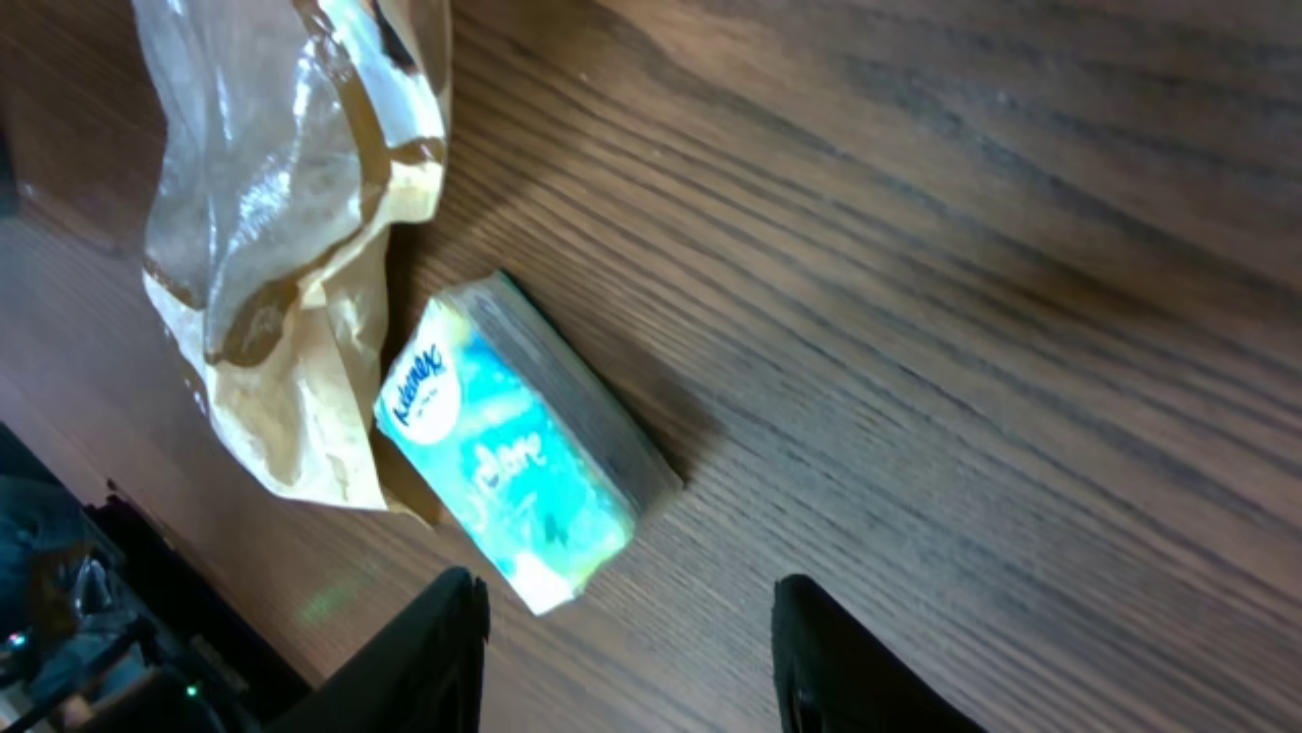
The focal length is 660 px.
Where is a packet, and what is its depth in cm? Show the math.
Pixel: (540, 465)
Edge pixels: (420, 322), (614, 555)
Size in pixels = sqrt((614 - 420)**2 + (555 - 322)**2) = 303 px
Real size ~ 7.3 cm
Depth = focal length * real size / size in pixels = 660 * 7.3 / 303 = 15.9 cm
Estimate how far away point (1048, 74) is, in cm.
10.0
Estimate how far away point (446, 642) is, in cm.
7.6
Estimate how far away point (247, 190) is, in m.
0.13
